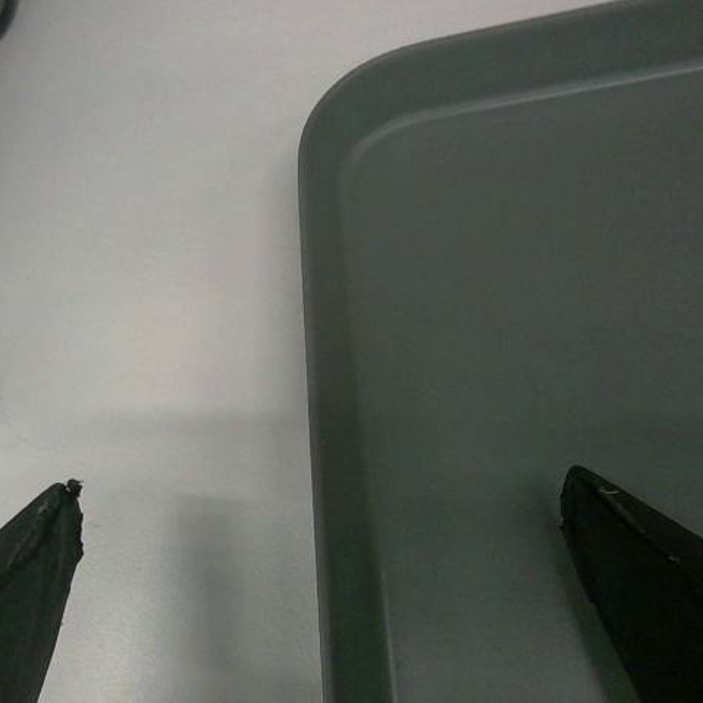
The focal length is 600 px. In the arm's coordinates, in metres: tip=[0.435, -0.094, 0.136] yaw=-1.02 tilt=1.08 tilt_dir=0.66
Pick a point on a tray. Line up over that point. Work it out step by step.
Tray: at (508, 185)
Where the gripper would land: (329, 522)
Gap right in the image ~ 0.052 m
Gap up in the image ~ 0.084 m
Image right, in the arm's axes = (cos(yaw), sin(yaw)) = (cos(-1.02), sin(-1.02)) = (0.523, -0.852)
Image up, in the arm's axes = (-sin(yaw), cos(yaw)) = (0.852, 0.523)
Move = gap right * image right + gap up * image up = 0.052 * (0.523, -0.852) + 0.084 * (0.852, 0.523) = (0.099, 0.000) m
Target = tip + move = (0.435, -0.094) + (0.099, 0.000) = (0.534, -0.094) m
Distance to move = sqrt(0.099**2 + 0.000**2) = 0.099 m
Lined up to begin with (within 0.02 m)? 0.099 >= 0.02, so no
